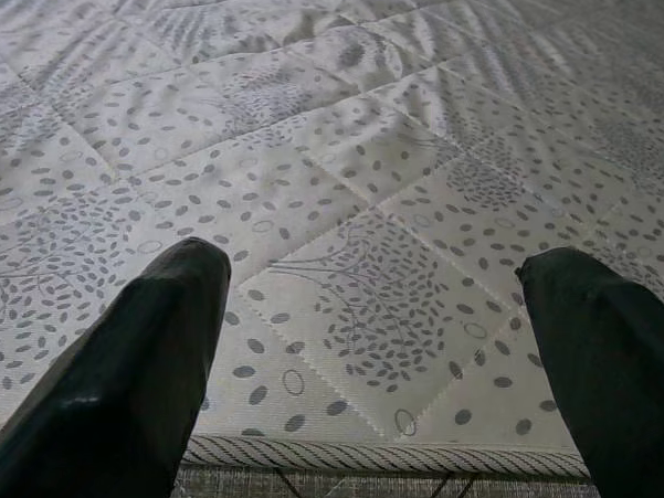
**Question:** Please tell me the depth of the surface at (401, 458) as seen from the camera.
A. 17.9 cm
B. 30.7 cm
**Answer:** A.

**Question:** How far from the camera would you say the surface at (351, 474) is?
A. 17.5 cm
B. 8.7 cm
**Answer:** A.

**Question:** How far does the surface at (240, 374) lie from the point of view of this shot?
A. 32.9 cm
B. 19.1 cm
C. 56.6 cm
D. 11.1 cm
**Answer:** B.

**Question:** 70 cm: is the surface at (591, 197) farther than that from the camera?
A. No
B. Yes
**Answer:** A.

